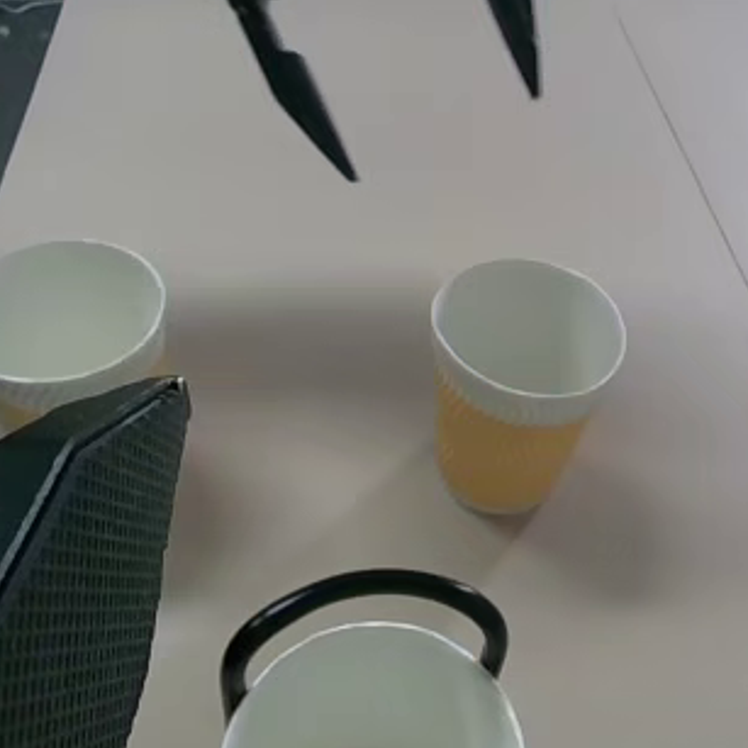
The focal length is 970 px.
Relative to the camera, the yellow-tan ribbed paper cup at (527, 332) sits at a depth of 39.0 centimeters.
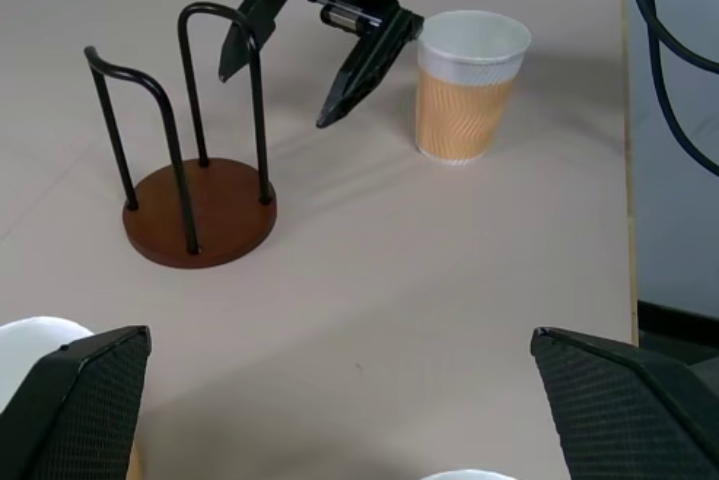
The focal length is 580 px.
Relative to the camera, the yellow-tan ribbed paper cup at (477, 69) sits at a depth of 35.1 centimeters.
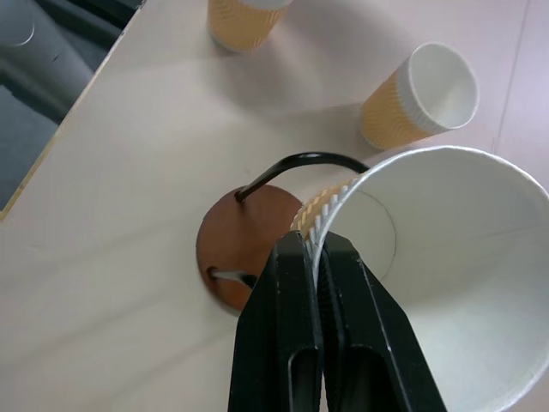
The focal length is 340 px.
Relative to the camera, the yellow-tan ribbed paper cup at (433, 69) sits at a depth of 29.0 centimeters.
